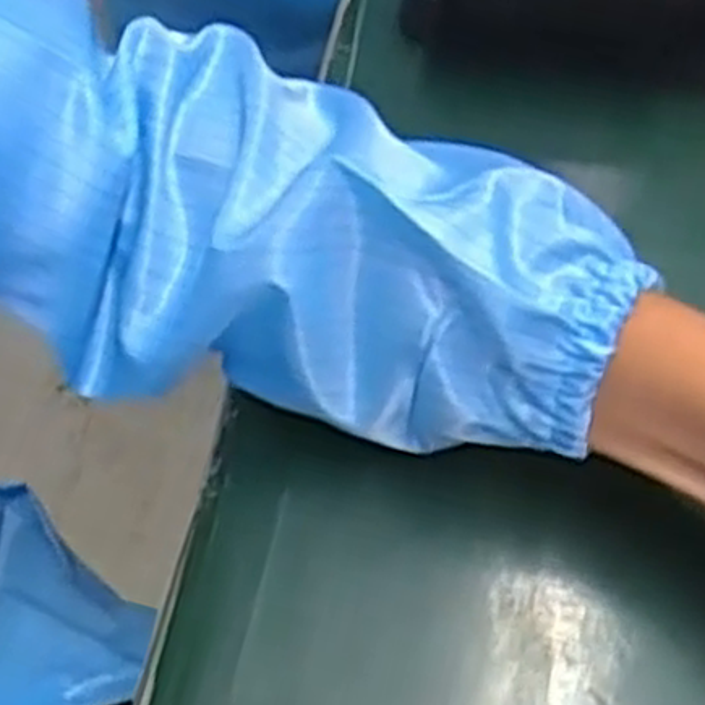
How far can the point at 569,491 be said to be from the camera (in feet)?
1.196

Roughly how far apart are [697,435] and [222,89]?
0.169m

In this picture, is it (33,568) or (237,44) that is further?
(33,568)

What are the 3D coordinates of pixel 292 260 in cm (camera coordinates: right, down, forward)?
(-1.5, -2.4, 30.7)

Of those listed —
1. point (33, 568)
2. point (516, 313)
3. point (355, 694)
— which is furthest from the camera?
point (33, 568)

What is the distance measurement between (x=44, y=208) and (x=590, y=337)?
146 millimetres

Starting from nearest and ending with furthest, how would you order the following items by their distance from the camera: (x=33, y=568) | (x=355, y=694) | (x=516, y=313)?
(x=516, y=313) < (x=355, y=694) < (x=33, y=568)

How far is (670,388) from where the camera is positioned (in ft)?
0.953

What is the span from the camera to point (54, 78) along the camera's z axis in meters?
0.307

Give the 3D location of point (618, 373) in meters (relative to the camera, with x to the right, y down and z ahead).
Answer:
(0.069, 0.006, 0.299)

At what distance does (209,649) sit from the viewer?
334 millimetres

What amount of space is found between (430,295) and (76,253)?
0.316 ft

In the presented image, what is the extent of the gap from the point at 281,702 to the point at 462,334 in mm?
110

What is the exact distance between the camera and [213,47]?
353 mm

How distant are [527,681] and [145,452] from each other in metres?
1.167

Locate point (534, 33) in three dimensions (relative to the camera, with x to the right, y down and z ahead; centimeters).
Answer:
(7.1, -12.5, 44.4)

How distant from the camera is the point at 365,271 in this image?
0.314m

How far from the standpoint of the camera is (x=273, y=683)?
1.078 ft

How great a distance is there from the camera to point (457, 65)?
47.8 cm

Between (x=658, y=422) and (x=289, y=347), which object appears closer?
(x=658, y=422)

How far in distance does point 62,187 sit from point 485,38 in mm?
211

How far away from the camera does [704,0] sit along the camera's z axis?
1.361 feet
